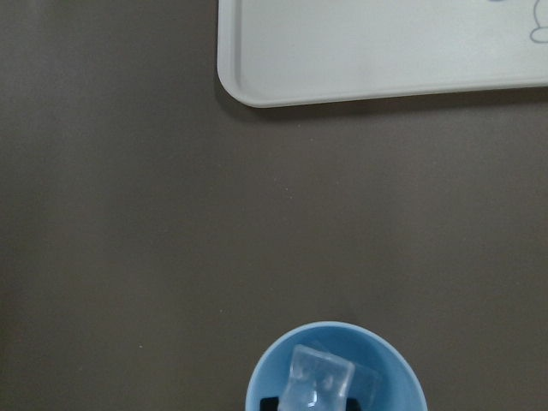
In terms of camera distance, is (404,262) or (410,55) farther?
(410,55)

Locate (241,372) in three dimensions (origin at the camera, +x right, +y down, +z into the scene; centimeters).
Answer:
(-2.1, 10.8, 25.4)

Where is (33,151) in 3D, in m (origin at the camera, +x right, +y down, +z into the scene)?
(-0.189, -0.042, 0.310)

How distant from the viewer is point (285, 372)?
0.624 feet

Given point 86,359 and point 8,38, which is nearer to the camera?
point 86,359

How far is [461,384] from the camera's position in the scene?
234mm

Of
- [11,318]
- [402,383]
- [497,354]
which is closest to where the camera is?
[402,383]

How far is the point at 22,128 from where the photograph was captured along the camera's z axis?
1.034 feet

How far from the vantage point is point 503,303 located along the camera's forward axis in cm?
23.9

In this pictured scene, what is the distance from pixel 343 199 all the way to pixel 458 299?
9.4 centimetres

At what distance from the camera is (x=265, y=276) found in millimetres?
264

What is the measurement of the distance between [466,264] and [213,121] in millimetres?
197

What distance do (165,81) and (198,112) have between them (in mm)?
38

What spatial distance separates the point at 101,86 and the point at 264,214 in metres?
0.168

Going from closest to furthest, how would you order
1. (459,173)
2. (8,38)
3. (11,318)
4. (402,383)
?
(402,383) → (459,173) → (11,318) → (8,38)

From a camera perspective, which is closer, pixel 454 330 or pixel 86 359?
pixel 454 330

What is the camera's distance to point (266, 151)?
0.281 meters

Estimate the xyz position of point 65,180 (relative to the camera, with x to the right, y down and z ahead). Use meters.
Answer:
(-0.159, -0.018, 0.300)

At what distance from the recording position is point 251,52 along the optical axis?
0.296 m

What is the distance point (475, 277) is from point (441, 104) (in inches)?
4.56

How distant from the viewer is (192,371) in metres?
0.259

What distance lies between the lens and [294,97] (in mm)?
282

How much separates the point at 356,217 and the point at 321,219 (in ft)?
0.076
